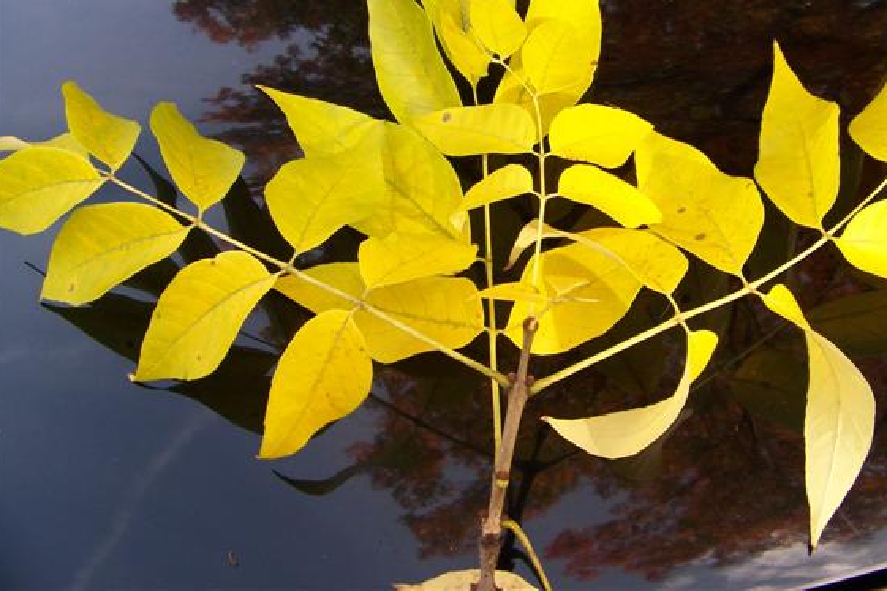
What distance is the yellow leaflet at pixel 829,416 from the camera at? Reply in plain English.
The camera is 57.8 cm from the yellow leaflet at pixel 829,416.
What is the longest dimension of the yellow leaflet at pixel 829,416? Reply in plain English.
Looks like 9.5 cm.
